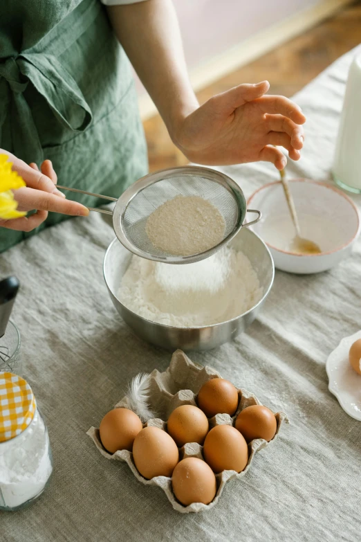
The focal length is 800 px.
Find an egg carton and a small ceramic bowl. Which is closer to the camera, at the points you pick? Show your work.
Egg carton: pixel (165, 404), depth ≈ 85.3 cm
Small ceramic bowl: pixel (314, 224), depth ≈ 104.6 cm
Depths: 85.3 < 104.6
Closer to the camera: egg carton
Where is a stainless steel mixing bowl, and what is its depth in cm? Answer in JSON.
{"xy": [190, 334], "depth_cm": 86.3}
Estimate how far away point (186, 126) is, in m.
0.99
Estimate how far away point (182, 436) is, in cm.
79.8
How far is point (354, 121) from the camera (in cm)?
102.8
